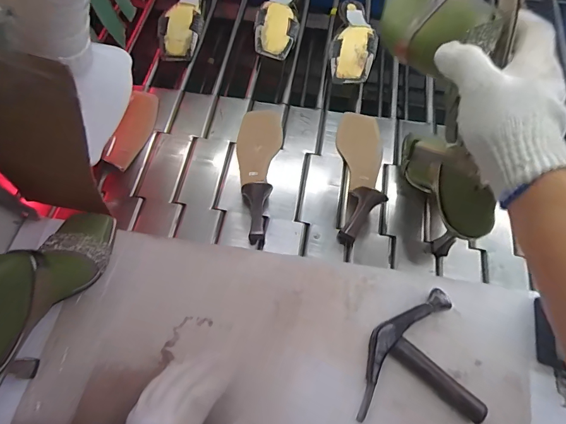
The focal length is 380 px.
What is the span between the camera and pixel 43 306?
380 millimetres

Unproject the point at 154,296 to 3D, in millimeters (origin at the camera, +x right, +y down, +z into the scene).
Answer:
(-159, 105, 455)

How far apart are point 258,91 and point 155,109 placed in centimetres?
38.0

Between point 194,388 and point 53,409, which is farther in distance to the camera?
point 53,409

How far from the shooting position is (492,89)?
0.974 ft

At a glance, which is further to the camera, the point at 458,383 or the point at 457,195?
the point at 457,195

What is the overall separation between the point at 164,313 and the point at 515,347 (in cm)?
41.7

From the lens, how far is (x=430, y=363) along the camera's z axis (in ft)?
1.38

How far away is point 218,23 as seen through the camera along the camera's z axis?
0.97 meters

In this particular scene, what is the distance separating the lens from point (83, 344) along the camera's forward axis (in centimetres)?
42.9

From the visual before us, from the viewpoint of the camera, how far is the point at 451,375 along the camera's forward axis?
1.412ft

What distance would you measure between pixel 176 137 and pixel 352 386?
0.46m

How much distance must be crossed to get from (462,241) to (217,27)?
0.79 meters

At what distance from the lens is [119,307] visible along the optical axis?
1.470 feet

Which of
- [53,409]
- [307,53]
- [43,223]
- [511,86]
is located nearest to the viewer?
[511,86]

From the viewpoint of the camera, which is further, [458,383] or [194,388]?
[458,383]

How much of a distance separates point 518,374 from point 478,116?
1.007ft

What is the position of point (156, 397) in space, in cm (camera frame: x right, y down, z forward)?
(-12.4, 18.2, 36.1)

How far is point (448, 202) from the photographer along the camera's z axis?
1.618 feet

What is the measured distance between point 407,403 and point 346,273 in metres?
0.15

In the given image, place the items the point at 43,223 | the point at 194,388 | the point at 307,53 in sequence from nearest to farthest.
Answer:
the point at 194,388 → the point at 43,223 → the point at 307,53

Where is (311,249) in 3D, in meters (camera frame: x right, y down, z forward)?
(0.040, 0.055, 0.550)

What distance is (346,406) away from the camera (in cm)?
41.4
